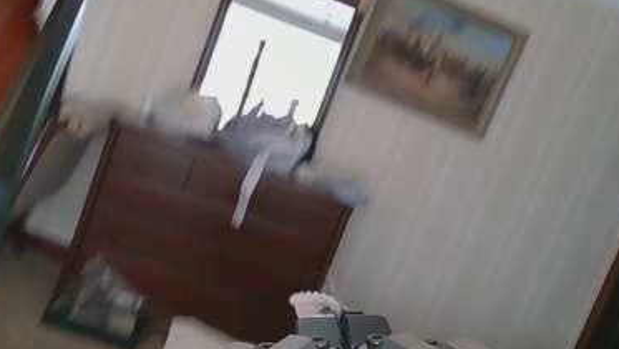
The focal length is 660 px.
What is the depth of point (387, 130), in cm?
349.3
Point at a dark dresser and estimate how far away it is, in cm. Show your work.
Pixel: (156, 218)
Edge pixels: (87, 201), (326, 271)
Apparent span = √((326 - 87)² + (271 - 201)²) = 249 px
Actual span ≈ 113.9 cm
Depth = focal length × actual span / apparent span = 660 × 113.9 / 249 = 301.9 cm
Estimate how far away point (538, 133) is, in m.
3.543
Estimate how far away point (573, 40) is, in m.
3.484
